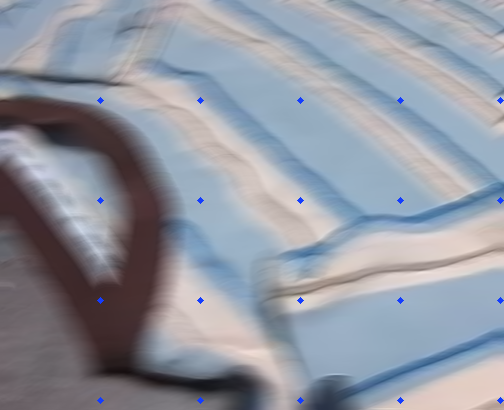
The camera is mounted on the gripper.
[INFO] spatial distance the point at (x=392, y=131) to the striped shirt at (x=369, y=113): 16 mm
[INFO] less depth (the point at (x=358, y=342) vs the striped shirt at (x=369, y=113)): the point at (x=358, y=342)
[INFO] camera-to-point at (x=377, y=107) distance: 274 mm
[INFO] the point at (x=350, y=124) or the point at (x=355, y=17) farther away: the point at (x=355, y=17)
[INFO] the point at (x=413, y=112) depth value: 273 mm
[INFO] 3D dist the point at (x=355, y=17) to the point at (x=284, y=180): 151 mm
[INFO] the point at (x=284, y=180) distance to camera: 236 mm
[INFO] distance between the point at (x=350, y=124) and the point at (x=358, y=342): 118 mm
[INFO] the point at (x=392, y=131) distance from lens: 262 mm
